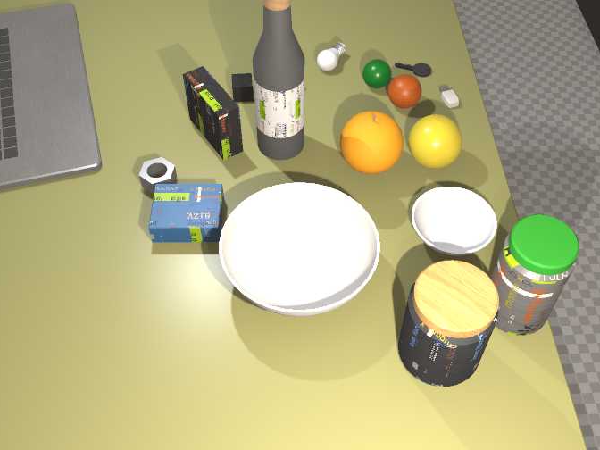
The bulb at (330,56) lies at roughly 100 cm from the camera.
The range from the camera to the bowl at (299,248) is 83 cm.
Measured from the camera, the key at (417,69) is 102 cm away.
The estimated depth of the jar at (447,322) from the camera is 65 cm.
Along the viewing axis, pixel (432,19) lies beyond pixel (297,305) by 32 cm.
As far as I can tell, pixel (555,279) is 68 cm from the camera.
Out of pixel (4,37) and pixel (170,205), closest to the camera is pixel (170,205).
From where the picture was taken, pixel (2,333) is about 77 cm away.
